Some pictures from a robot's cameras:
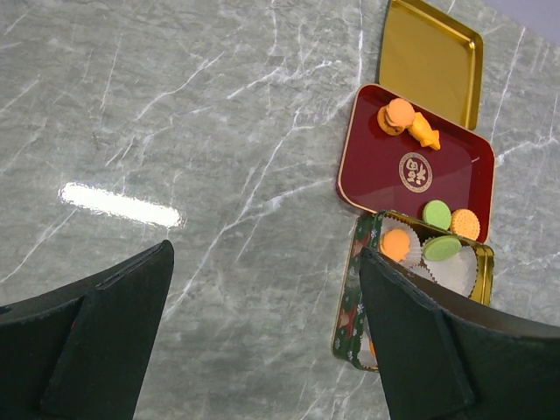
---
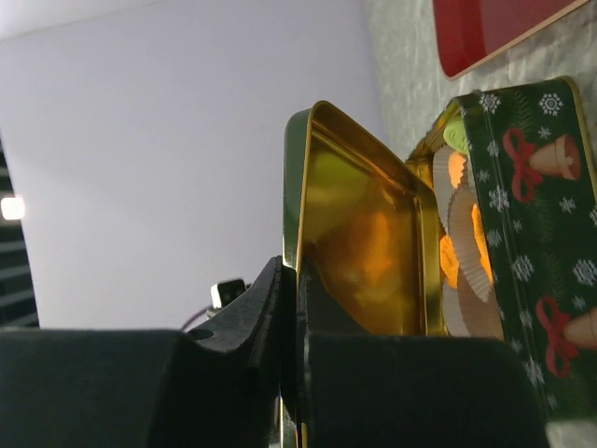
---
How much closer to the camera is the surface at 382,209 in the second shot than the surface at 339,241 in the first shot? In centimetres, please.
19.3

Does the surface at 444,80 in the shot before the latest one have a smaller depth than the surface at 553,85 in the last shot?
No.

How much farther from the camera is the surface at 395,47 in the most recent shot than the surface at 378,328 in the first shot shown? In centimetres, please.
40.4

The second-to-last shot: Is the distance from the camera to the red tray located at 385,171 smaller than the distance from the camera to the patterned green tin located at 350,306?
No.

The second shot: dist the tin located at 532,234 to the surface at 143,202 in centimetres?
80.2

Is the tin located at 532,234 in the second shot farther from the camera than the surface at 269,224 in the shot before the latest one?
No.

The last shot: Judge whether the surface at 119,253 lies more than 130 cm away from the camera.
No.

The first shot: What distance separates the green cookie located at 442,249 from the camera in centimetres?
42.2

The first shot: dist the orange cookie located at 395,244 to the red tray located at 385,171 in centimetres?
9.9

